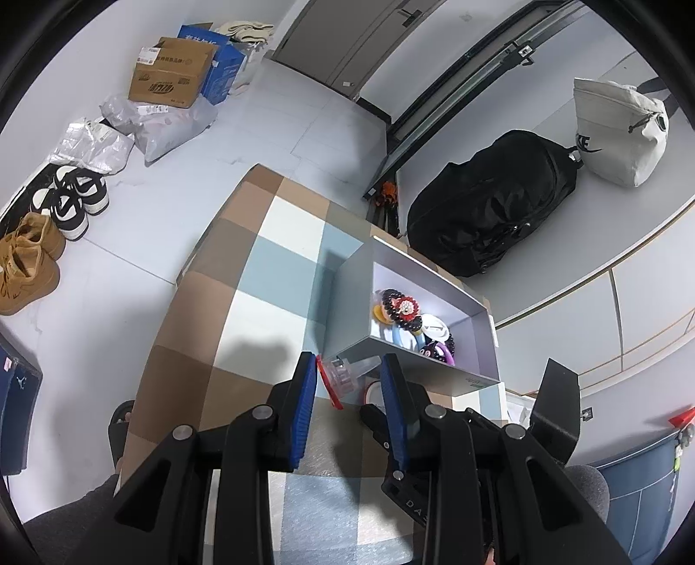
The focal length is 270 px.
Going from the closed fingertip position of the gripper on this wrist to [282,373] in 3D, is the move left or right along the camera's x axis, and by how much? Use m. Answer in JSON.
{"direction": "left", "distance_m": 0.047}

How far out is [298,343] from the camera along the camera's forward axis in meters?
0.206

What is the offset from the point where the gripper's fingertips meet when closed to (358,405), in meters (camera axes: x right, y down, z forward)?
(0.010, 0.055, 0.079)

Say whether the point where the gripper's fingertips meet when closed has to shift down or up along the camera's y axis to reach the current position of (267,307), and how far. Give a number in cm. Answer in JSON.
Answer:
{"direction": "up", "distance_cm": 2.7}

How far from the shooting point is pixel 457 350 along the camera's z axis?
30.6cm

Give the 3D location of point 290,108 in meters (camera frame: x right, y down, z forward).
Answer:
(-0.322, -1.078, 1.236)

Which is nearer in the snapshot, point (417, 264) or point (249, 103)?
point (417, 264)

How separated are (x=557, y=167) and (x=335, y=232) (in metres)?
0.485

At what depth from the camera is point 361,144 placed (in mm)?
1478

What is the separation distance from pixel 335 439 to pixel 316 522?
70mm

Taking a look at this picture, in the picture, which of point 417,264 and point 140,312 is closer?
point 417,264

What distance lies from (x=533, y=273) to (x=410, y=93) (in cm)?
213.2

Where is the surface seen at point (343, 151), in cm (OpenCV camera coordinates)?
(-2.0, -77.9, 129.5)

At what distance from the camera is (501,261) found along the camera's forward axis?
22.21 inches

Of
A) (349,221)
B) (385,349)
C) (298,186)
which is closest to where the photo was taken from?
(385,349)

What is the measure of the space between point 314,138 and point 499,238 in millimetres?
1105

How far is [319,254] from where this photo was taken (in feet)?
0.861

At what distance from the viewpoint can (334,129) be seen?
1374 mm

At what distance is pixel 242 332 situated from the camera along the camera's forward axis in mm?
182

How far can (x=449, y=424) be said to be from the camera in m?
0.069

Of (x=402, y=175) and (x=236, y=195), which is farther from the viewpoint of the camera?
(x=402, y=175)

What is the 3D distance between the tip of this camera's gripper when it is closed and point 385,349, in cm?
5.3

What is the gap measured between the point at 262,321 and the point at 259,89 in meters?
1.650

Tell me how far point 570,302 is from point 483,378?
0.419m

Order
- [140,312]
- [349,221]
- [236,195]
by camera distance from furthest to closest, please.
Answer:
[140,312]
[349,221]
[236,195]

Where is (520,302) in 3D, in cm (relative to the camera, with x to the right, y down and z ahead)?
(37.0, 1.3, 48.7)

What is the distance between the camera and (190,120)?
25.94 inches
